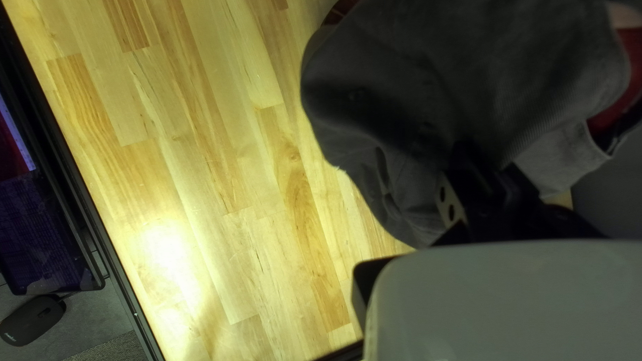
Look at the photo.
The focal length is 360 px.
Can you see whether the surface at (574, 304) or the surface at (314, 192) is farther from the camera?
The surface at (314, 192)
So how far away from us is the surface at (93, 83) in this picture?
Around 0.452 metres
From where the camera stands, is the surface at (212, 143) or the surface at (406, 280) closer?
The surface at (406, 280)
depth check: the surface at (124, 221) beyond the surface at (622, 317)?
Yep
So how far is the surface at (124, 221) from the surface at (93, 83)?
Around 0.180 metres
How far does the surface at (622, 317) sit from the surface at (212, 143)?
Around 0.484 metres
